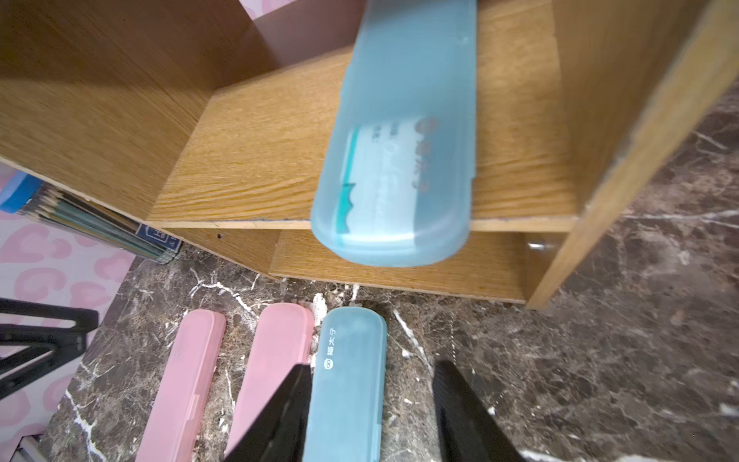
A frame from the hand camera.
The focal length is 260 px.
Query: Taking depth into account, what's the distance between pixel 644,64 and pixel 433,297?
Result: 239 mm
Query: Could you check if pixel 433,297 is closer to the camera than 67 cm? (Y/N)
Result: Y
